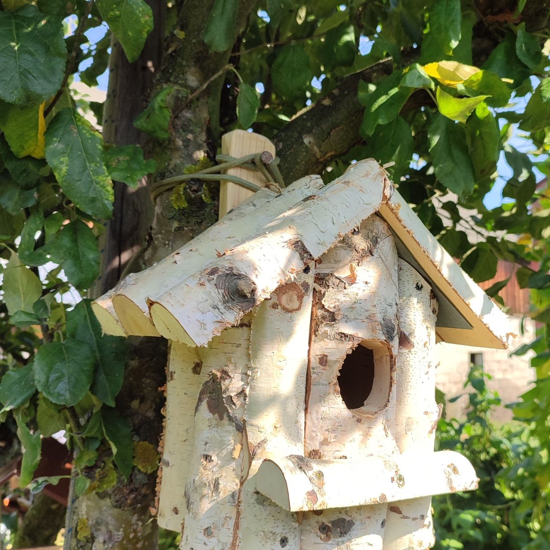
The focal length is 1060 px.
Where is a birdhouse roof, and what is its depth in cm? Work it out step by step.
Location: (284, 256)
Edge pixels: (94, 303), (445, 253)
Size in the image = √((445 − 94)² + (303 − 253)²) = 355 px
Physical size ≈ 29.4 cm
Depth = focal length × physical size ÷ size in the image = 1060 × 29.4 ÷ 355 = 87.8 cm
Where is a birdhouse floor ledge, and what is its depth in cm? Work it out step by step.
Location: (361, 479)
Edge pixels: (255, 484), (474, 473)
Size in the image = √((474 − 255)² + (484 − 473)²) = 219 px
Physical size ≈ 18.0 cm
Depth = focal length × physical size ÷ size in the image = 1060 × 18.0 ÷ 219 = 87.1 cm
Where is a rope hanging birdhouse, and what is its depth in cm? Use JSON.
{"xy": [305, 375], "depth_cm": 90.5}
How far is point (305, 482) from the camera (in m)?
0.832
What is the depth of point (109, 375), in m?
0.963
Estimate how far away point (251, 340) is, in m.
0.890
